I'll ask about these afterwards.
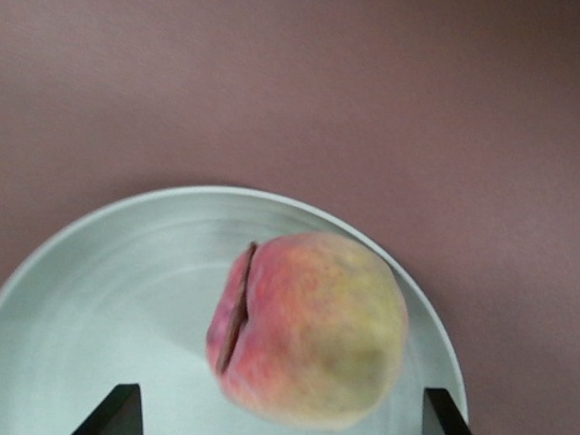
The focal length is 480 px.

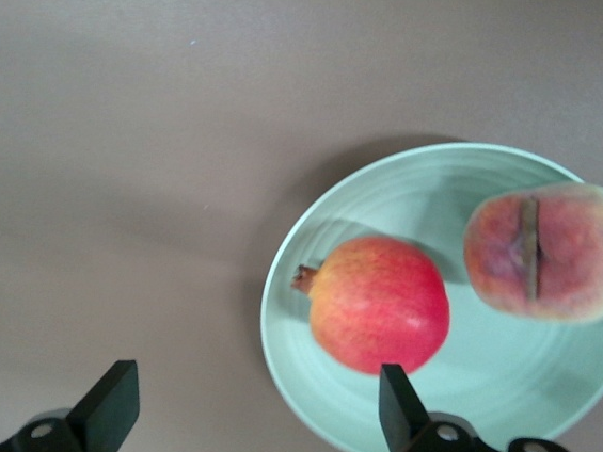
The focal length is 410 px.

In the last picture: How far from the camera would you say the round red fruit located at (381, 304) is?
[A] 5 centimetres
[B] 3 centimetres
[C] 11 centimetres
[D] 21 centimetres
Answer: D
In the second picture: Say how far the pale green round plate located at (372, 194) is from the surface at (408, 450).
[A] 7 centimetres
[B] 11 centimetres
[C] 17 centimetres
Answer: C
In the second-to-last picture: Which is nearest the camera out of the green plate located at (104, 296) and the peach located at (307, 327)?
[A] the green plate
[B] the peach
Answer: B
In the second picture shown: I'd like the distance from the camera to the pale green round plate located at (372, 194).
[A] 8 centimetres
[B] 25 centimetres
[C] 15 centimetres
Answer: B
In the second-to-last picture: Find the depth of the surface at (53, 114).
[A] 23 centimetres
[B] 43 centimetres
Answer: A
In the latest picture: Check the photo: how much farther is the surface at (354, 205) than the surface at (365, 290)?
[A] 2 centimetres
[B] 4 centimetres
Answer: B
